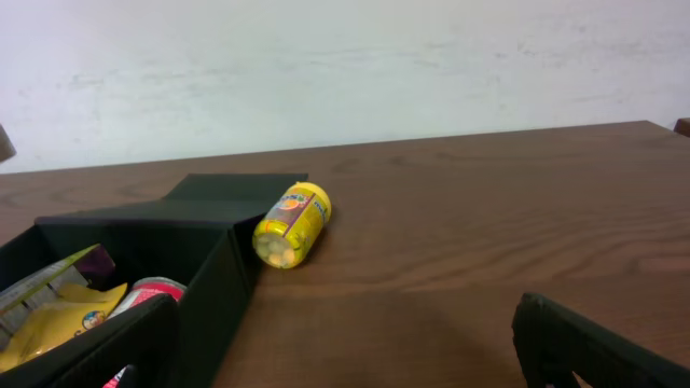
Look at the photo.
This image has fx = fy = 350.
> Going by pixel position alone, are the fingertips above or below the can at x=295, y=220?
Below.
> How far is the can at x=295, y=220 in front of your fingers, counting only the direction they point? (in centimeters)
About 23.0 cm.
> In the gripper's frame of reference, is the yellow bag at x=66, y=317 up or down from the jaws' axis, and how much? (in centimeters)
Down: 10.0 cm.
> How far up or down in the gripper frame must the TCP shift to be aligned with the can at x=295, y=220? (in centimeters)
Down: 9.7 cm.
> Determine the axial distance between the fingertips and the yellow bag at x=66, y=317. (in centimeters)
About 10.1 cm.
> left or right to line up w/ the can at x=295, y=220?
Left.
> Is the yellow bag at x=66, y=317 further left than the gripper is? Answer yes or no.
Yes.
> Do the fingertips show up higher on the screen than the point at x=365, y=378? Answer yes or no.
Yes.
